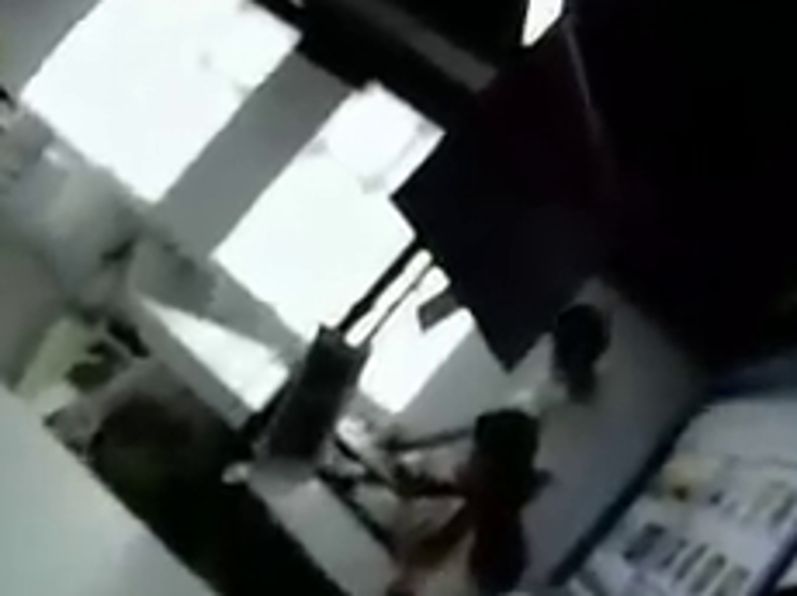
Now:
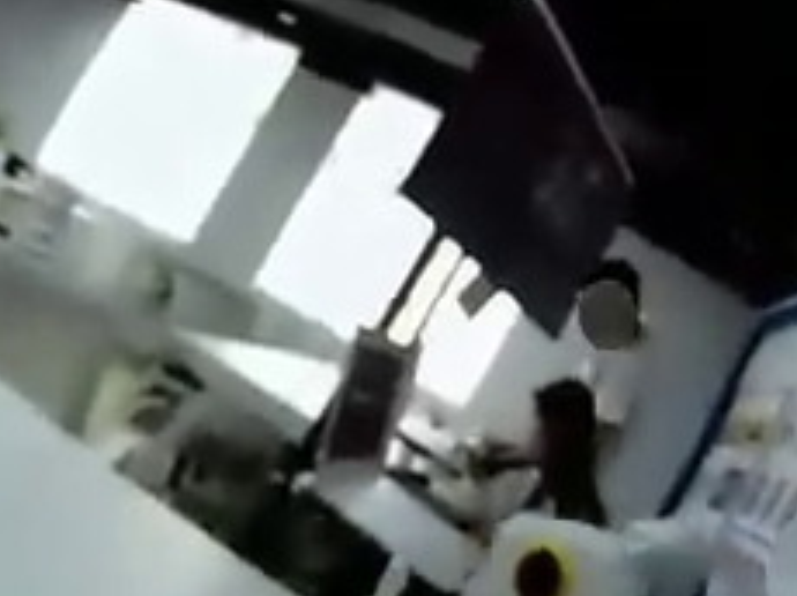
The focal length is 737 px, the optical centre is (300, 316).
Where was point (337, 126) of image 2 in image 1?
[324, 116]
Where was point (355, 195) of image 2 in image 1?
[329, 187]
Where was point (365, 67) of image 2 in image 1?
[365, 65]
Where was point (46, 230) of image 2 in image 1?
[16, 167]
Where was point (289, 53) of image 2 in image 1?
[288, 35]
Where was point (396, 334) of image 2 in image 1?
[352, 337]
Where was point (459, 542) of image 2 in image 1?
[375, 552]
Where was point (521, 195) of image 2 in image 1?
[509, 230]
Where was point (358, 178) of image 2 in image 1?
[336, 171]
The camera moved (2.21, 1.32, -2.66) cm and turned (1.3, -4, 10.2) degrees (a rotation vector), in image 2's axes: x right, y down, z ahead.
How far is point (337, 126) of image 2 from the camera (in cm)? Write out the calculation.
In image 1: (324, 116)
Lens distortion: small
Without the rotation = (324, 116) rotated by (-1.3, 4, -10.2) degrees = (341, 128)
Parallax in x = 341 - 337 = 4 px, too small to triangulate
Depth by eye: about 508.8 cm
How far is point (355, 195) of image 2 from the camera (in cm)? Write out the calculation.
In image 1: (329, 187)
Lens distortion: small
Without the rotation = (329, 187) rotated by (-1.3, 4, -10.2) degrees = (358, 196)
Parallax in x = 358 - 355 = 3 px, too small to triangulate
Depth by eye: about 500.1 cm
